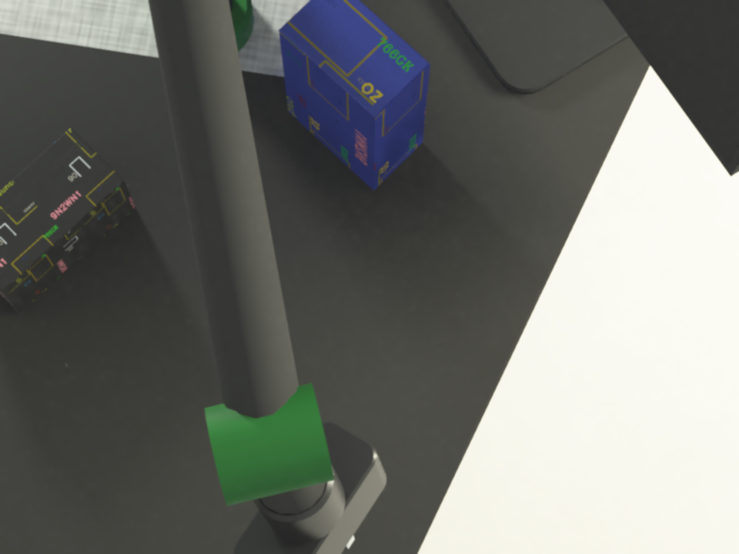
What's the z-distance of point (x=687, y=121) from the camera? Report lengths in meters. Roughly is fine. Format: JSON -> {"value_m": 2.4}
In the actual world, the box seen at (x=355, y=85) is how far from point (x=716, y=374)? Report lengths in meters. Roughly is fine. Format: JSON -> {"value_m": 1.2}
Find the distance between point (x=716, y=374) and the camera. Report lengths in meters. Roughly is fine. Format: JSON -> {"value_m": 2.3}
